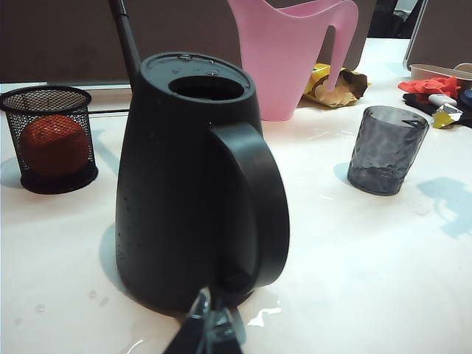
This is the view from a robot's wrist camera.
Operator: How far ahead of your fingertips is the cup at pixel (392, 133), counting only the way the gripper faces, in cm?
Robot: Roughly 31 centimetres
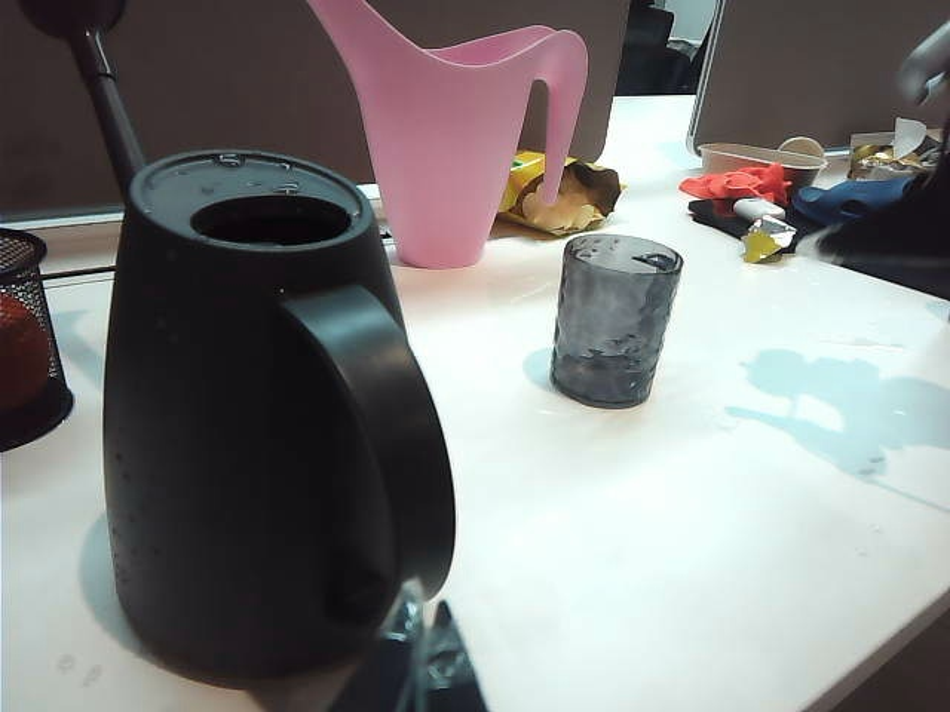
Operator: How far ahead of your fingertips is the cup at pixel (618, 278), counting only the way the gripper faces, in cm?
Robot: Roughly 32 centimetres
